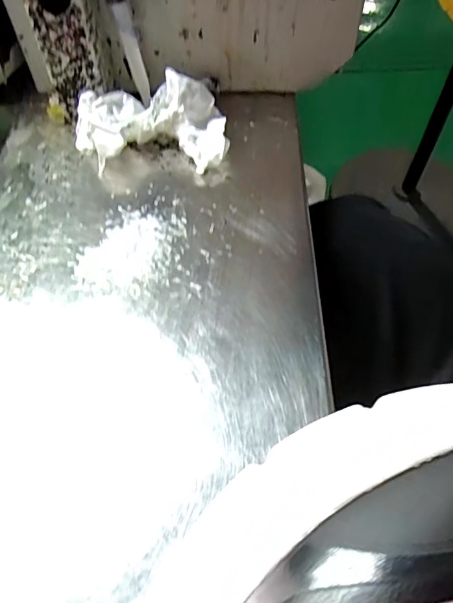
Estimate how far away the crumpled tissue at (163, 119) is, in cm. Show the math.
Edges: (76, 122), (225, 122)
Actual span ≈ 11.2 cm
Apparent span = 225 − 76 = 149 px
Focal length ≈ 460 px
Depth = focal length × actual span / apparent span = 460 × 11.2 / 149 = 34.6 cm
